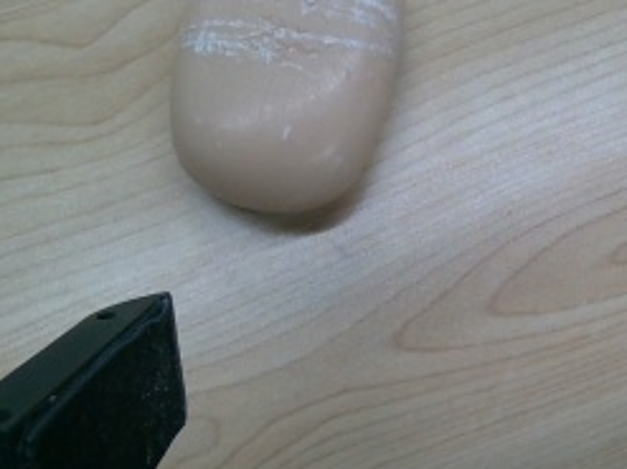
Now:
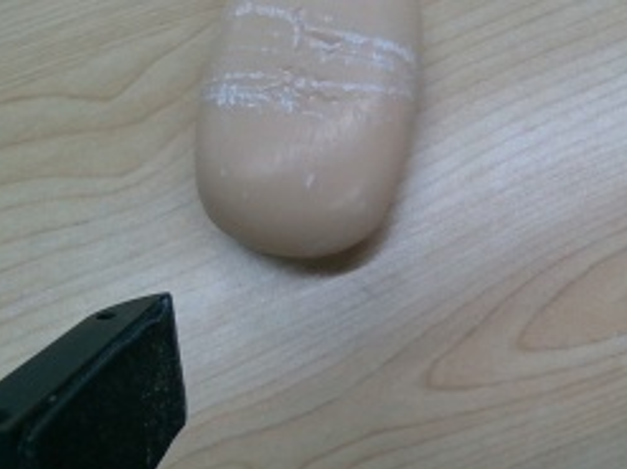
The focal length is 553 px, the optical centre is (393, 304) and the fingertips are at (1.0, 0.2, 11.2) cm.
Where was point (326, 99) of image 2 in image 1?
[306, 52]
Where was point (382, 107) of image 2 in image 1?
[362, 63]
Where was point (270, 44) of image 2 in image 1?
out of view
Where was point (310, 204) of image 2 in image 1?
[287, 157]
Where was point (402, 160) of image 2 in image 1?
[381, 121]
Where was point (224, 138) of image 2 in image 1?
[201, 86]
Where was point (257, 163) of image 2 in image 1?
[234, 113]
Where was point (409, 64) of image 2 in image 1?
[391, 22]
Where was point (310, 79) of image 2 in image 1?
[291, 30]
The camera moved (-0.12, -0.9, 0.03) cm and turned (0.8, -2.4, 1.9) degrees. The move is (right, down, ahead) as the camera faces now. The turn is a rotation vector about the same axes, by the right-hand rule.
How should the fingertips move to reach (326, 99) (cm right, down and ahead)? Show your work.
In image 1: (306, 52)
Lens distortion: small
With the camera's turn undone = (306, 52) rotated by (-0.8, 2.4, -1.9) degrees = (322, 65)
Shift in y = 65 - 99 = -34 px
Pixels from centre = 65 - 304 = -239 px
Depth = (focal length × move down - pixels from centre × move ahead) / shift = (553 × (-0.9) - (-239) × 0.03) / (-34) = (-497.7 - (-7.17)) / (-34) = -490.53 / (-34) = 14.4 cm
Right of the camera = (x - centre x) × depth / focal length = (326 - 393) × 14.4 / 553 = -1.7 cm
Down from the camera = (y - centre y) × depth / focal length = (99 - 304) × 14.4 / 553 = -5.3 cm
Offset = (right, down, depth) - fingertips = (-1.7, -5.3, 14.4) - (1.0, 0.2, 11.2) = (-2.7, -5.5, 3.2) cm
Would closing now pinch that exact spot? no
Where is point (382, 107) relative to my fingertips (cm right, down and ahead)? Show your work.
In image 1: (362, 63)
Lens distortion: small
With the camera's turn undone = (362, 63) rotated by (-0.8, 2.4, -1.9) degrees = (378, 73)
Shift in y = 73 - 107 = -34 px
Pixels from centre = 73 - 304 = -231 px
Depth = (focal length × move down - pixels from centre × move ahead) / shift = (553 × (-0.9) - (-231) × 0.03) / (-34) = (-497.7 - (-6.93)) / (-34) = -490.77 / (-34) = 14.4 cm
Right of the camera = (x - centre x) × depth / focal length = (382 - 393) × 14.4 / 553 = -0.3 cm
Down from the camera = (y - centre y) × depth / focal length = (107 - 304) × 14.4 / 553 = -5.1 cm
Offset = (right, down, depth) - fingertips = (-0.3, -5.1, 14.4) - (1.0, 0.2, 11.2) = (-1.3, -5.3, 3.2) cm
Would closing now pinch that exact spot? no
